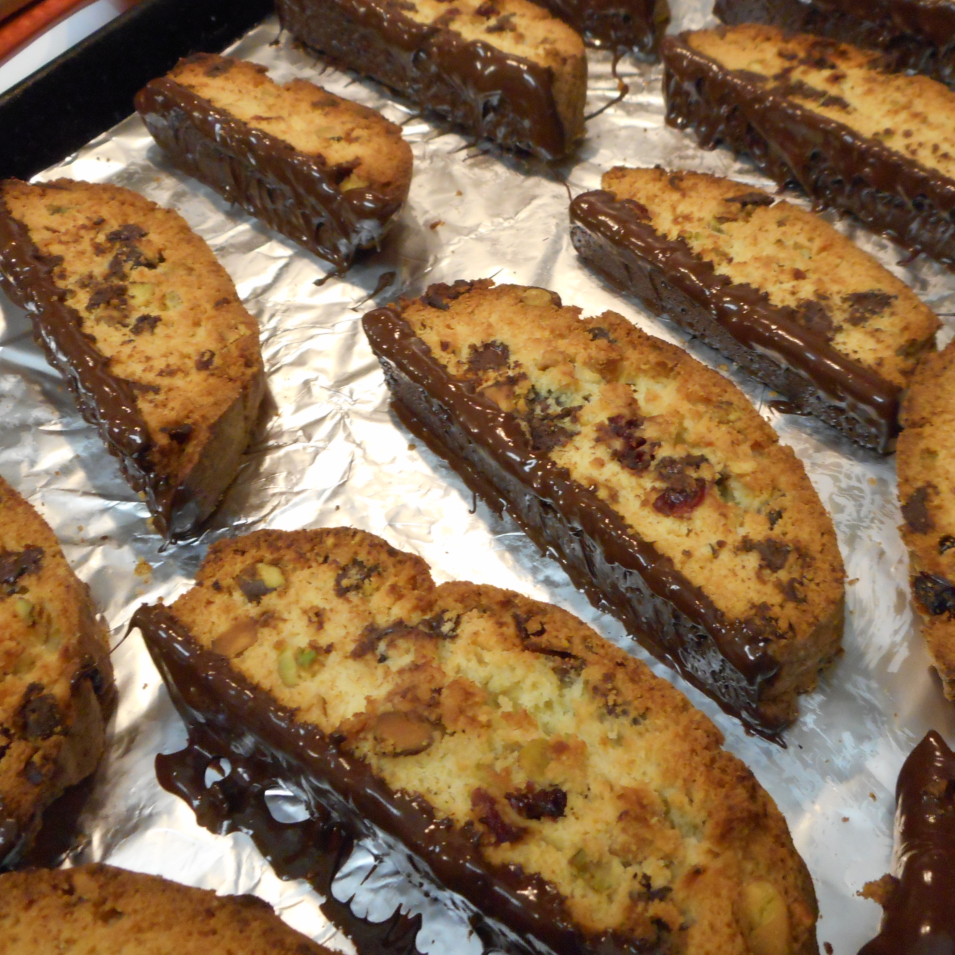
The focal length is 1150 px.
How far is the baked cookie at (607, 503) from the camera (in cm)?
22.7
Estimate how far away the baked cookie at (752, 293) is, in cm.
26.8
